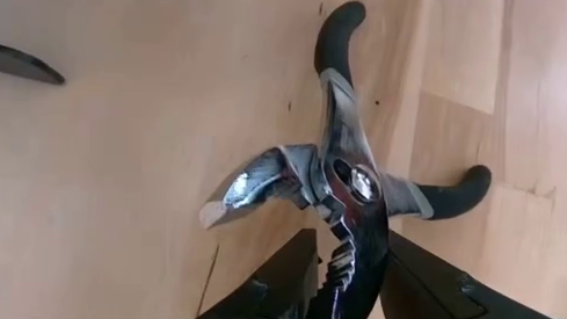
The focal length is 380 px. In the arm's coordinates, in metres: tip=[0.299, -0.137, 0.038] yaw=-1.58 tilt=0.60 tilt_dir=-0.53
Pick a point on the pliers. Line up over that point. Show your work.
Pliers: pixel (346, 273)
Going straight down, the gripper lands at: (303, 246)
Offset right in the image ≈ -0.010 m (measured in the arm's xy plane; from this camera angle, the point appears right of the landing spot)
Offset up in the image ≈ -0.005 m
Image right, in the arm's axes = (cos(yaw), sin(yaw)) = (cos(-1.58), sin(-1.58)) = (-0.009, -1.000)
Image up, in the arm's axes = (-sin(yaw), cos(yaw)) = (1.000, -0.009)
Move = offset right · image right + offset up · image up = -0.010 · (-0.009, -1.000) + (-0.005) · (1.000, -0.009) = (-0.005, 0.010) m
New position = tip + move = (0.299, -0.137) + (-0.005, 0.010) = (0.294, -0.127) m
Length of the move = √((-0.005)² + 0.010²) = 0.011 m
Lined up before the move (within 0.02 m)? 0.011 < 0.02, so yes
